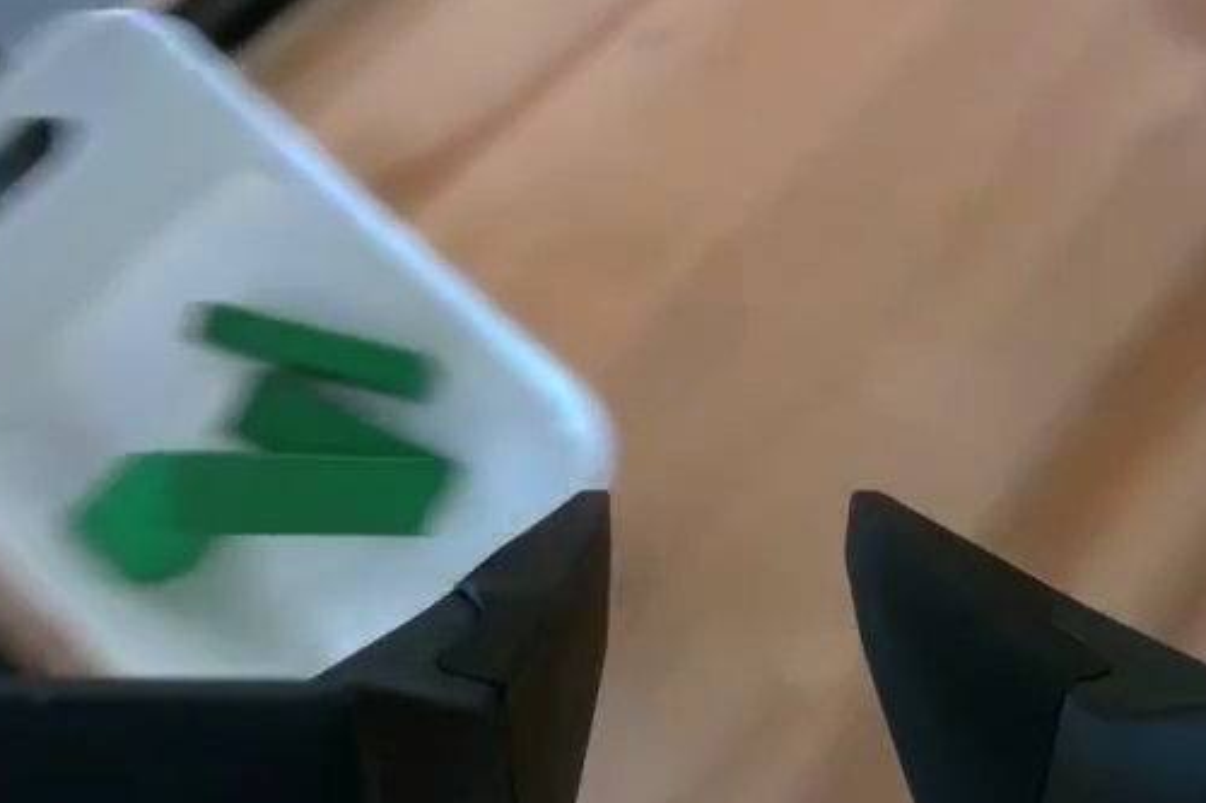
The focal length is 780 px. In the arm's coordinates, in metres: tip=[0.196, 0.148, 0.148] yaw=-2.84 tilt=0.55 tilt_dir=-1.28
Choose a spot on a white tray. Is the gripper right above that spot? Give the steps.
White tray: pixel (39, 242)
Where the gripper would land: (696, 544)
Offset right in the image ≈ -0.209 m
Offset up in the image ≈ 0.093 m
Image right, in the arm's axes = (cos(yaw), sin(yaw)) = (cos(-2.84), sin(-2.84)) = (-0.955, -0.297)
Image up, in the arm's axes = (-sin(yaw), cos(yaw)) = (0.297, -0.955)
Move = offset right × image right + offset up × image up = -0.209 × (-0.955, -0.297) + 0.093 × (0.297, -0.955) = (0.227, -0.027) m
Target = tip + move = (0.196, 0.148) + (0.227, -0.027) = (0.423, 0.121) m
Length of the move = √(0.227² + (-0.027)²) = 0.229 m
Lined up (within 0.02 m)? 0.229 ≥ 0.02, so no
